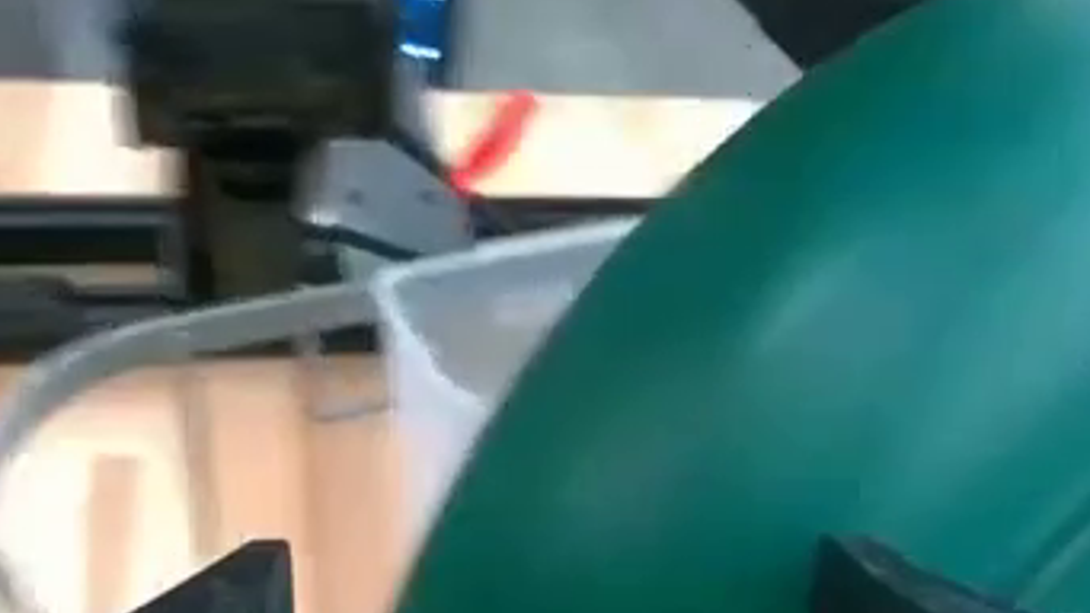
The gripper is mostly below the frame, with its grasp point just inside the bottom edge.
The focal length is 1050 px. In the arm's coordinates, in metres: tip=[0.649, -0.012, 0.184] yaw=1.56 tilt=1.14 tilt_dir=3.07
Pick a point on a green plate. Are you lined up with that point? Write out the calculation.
Green plate: at (1059, 317)
Spot straight below the gripper: (585, 593)
Gap right in the image ≈ 0.050 m
Gap up in the image ≈ 0.023 m
Image right, in the arm's axes = (cos(yaw), sin(yaw)) = (cos(1.56), sin(1.56)) = (0.011, 1.000)
Image up, in the arm's axes = (-sin(yaw), cos(yaw)) = (-1.000, 0.011)
Move = gap right × image right + gap up × image up = 0.050 × (0.011, 1.000) + 0.023 × (-1.000, 0.011) = (-0.022, 0.050) m
Goal = tip + move = (0.649, -0.012) + (-0.022, 0.050) = (0.627, 0.038) m
Length of the move = √((-0.022)² + 0.050²) = 0.055 m
Lined up (within 0.02 m)? 0.055 ≥ 0.02, so no
